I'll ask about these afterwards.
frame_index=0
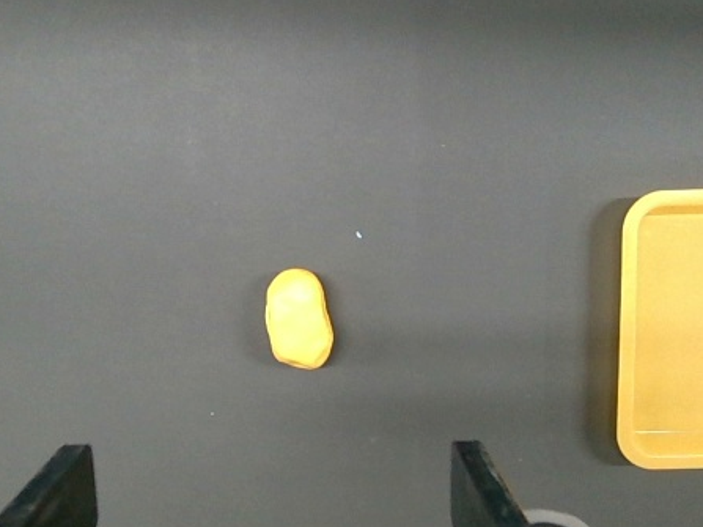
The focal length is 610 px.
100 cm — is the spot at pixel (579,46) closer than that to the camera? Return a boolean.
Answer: true
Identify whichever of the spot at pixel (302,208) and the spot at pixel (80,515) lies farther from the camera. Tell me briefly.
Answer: The spot at pixel (302,208) sits farther back.
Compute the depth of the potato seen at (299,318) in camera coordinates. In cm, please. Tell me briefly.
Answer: Somewhere near 55.1 cm.
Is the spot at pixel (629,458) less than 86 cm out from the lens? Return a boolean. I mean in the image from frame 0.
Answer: true
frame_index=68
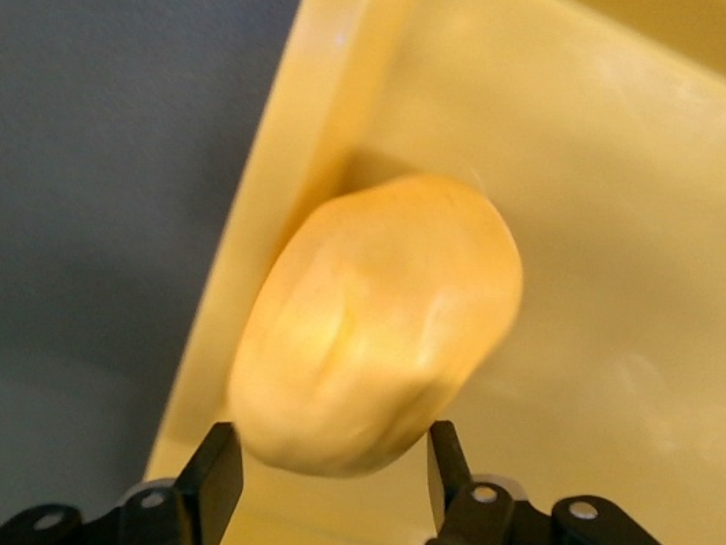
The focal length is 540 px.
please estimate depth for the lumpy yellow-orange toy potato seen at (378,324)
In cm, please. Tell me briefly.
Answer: That's 12.1 cm.
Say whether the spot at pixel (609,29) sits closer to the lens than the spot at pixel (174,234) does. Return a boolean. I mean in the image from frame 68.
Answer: true
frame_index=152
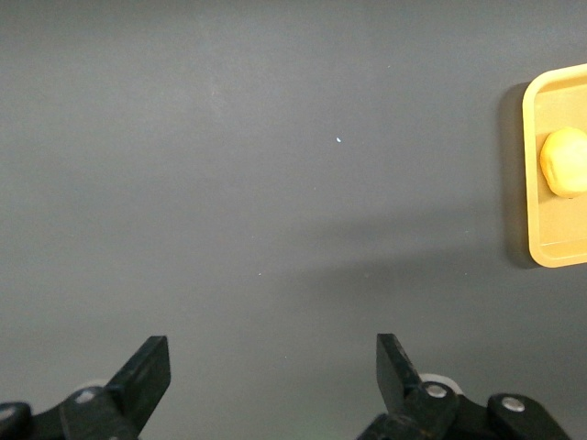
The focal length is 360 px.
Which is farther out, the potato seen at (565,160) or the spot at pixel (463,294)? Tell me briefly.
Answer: The spot at pixel (463,294) is deeper.
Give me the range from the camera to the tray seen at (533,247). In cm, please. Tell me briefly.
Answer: 49.3 cm, roughly.
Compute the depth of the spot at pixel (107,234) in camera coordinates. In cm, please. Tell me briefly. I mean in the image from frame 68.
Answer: Its depth is about 17.5 cm.
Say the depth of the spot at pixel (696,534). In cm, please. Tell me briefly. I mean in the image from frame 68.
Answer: Approximately 22.2 cm.
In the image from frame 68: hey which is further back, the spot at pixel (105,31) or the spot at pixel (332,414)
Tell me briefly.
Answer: The spot at pixel (105,31) is farther.
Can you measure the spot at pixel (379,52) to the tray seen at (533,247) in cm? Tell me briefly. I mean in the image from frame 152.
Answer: 34.1 cm or so.
